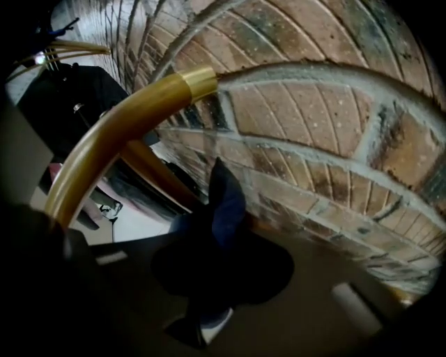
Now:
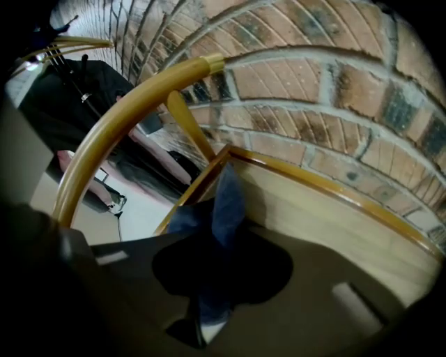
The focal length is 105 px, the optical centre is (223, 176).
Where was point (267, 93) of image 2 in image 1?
[278, 133]
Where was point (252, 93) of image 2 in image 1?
[256, 129]
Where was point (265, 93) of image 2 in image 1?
[276, 131]
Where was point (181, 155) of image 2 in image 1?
[179, 168]
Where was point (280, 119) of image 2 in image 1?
[292, 167]
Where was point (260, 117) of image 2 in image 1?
[265, 159]
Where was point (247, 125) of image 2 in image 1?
[246, 163]
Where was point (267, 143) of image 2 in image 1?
[271, 186]
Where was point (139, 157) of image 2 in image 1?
[132, 174]
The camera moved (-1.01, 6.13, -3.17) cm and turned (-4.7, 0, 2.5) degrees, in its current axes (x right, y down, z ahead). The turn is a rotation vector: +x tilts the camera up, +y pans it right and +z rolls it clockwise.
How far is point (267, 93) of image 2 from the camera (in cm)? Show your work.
Same point in image 1: (278, 133)
Lens distortion: too large to triangulate
Depth ≈ 11.3 cm
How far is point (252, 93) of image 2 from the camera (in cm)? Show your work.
Same point in image 1: (256, 129)
Lens distortion: too large to triangulate
Depth ≈ 12.5 cm
